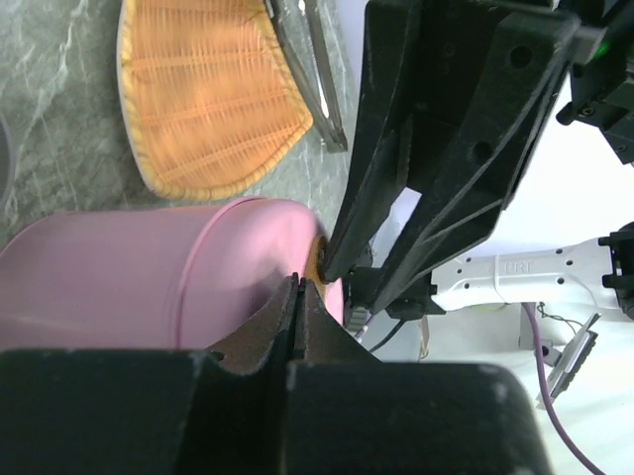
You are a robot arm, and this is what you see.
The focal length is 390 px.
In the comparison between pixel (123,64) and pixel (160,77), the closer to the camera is pixel (123,64).
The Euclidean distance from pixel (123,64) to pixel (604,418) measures 1446 mm.
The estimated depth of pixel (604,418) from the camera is 1117 mm.
